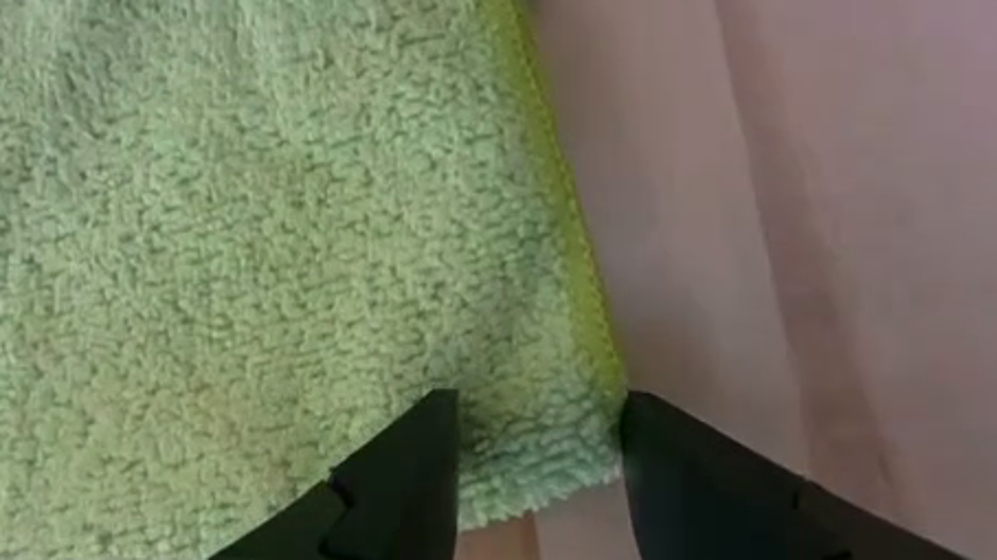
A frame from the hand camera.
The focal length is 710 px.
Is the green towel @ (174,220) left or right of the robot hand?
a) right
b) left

b

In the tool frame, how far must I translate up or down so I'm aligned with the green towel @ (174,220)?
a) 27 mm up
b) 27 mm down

a

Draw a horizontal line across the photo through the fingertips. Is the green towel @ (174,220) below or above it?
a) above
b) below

a

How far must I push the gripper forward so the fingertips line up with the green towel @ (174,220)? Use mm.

19 mm

